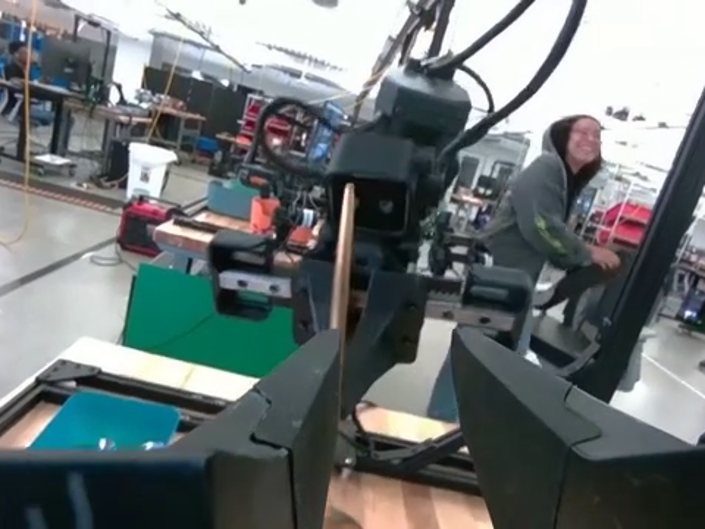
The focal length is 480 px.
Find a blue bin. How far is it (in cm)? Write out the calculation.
Position in the image: (97, 416)
Endpoints: (105, 394), (105, 438)
Apparent span = 438 - 394 = 44 px
Physical span: about 5.3 cm
Distance from the camera = focal length * physical span / apparent span = 480 * 5.3 / 44 = 57.8 cm
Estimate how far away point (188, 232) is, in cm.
165.5
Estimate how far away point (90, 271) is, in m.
3.231
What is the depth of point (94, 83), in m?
4.946
